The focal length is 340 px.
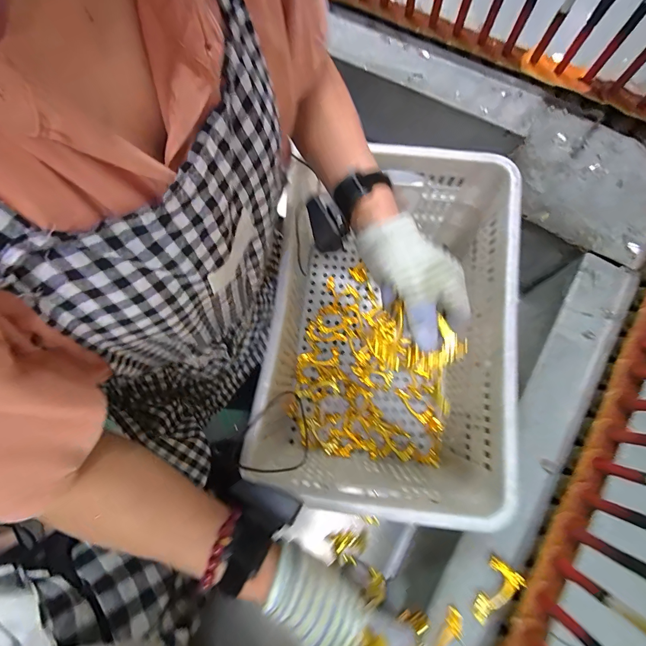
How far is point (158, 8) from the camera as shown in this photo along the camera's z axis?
0.169m

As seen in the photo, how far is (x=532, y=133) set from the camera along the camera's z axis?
2.130 feet

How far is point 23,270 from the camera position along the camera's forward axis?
165 mm

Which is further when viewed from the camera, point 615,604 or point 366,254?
point 615,604

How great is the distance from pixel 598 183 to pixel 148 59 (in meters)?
0.750

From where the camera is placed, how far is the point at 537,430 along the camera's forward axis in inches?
21.45

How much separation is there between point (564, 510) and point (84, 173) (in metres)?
0.682

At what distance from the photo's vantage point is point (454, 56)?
2.194 ft

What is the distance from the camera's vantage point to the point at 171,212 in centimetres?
20.1

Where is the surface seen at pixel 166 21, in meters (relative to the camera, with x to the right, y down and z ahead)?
(-0.078, -0.151, 0.172)

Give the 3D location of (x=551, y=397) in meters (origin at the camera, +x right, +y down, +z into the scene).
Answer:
(0.365, 0.119, 0.551)

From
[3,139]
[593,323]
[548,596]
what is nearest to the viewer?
[3,139]

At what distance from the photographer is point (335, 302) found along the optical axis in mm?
763

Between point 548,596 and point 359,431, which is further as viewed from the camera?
point 359,431

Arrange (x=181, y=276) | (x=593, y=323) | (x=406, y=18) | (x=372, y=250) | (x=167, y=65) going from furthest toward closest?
1. (x=406, y=18)
2. (x=593, y=323)
3. (x=372, y=250)
4. (x=181, y=276)
5. (x=167, y=65)

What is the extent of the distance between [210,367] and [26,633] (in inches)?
13.01

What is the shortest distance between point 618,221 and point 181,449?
2.591 feet

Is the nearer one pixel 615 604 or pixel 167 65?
pixel 167 65

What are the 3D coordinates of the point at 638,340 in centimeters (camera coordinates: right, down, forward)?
(50.6, 2.9, 55.4)

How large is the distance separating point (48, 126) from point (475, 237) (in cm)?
62.5

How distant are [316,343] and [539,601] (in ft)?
1.758

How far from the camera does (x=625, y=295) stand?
0.592 meters

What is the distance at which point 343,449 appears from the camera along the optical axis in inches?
27.18
